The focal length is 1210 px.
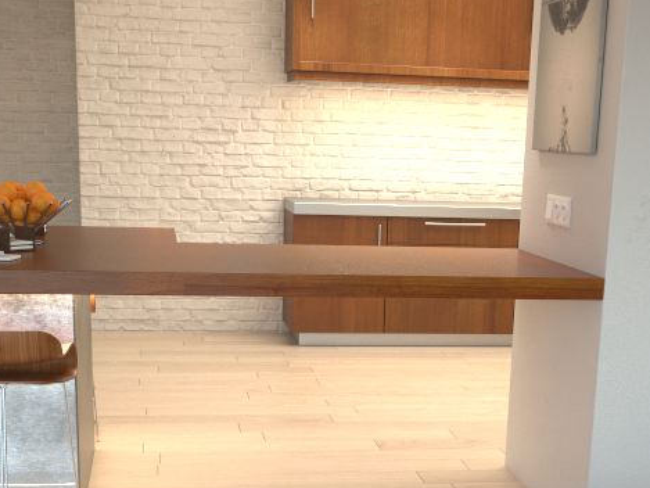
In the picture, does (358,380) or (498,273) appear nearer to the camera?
(498,273)

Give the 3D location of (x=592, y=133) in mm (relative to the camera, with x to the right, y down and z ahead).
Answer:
(891, -359, 4108)

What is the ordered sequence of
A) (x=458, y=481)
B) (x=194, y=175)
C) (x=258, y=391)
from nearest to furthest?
(x=458, y=481) → (x=258, y=391) → (x=194, y=175)

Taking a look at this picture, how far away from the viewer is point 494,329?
314 inches

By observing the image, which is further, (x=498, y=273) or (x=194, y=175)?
(x=194, y=175)

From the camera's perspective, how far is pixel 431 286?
3.91 meters

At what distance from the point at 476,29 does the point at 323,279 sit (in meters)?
4.49

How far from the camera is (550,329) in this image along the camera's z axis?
14.8 feet

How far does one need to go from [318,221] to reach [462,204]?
40.1 inches

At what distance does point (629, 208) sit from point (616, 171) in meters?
0.13

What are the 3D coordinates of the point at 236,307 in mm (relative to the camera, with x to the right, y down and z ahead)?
(-604, 436, 8342)

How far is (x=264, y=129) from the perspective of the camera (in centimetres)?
826

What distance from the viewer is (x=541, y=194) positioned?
4.70m

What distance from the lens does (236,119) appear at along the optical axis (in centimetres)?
823

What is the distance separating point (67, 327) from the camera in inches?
161

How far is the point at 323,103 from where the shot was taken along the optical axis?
8303 millimetres

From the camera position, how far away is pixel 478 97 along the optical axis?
332 inches

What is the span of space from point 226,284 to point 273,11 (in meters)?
4.66

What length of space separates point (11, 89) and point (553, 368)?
20.3ft

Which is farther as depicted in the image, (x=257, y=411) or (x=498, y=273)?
(x=257, y=411)

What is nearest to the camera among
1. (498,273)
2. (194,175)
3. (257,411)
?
(498,273)

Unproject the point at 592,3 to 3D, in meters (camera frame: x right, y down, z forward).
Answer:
(0.89, -0.78, 4.16)

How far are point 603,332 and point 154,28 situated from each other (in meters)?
4.85
